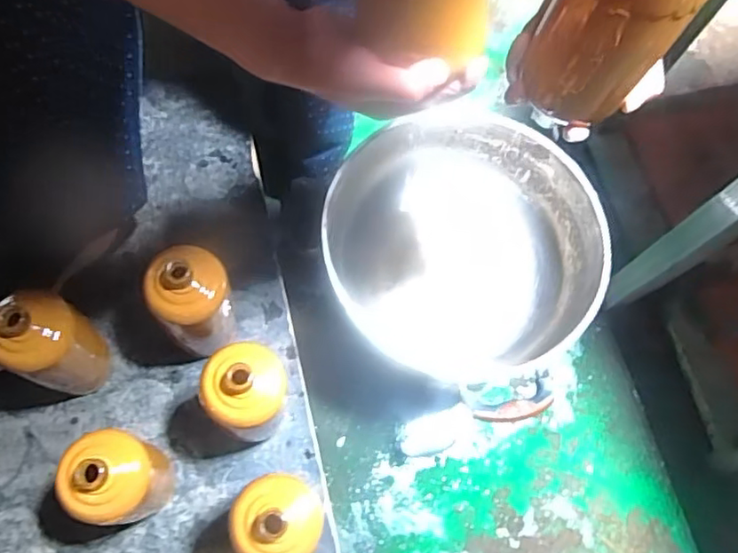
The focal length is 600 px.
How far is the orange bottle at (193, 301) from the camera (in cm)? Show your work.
Edges: (189, 245), (190, 355)
Real span ≈ 12.0 cm
Span in the image = √((190 - 189)² + (355 - 245)²) = 110 px
Distance from the camera = focal length × real span / span in the image = 600 × 12.0 / 110 = 65.5 cm
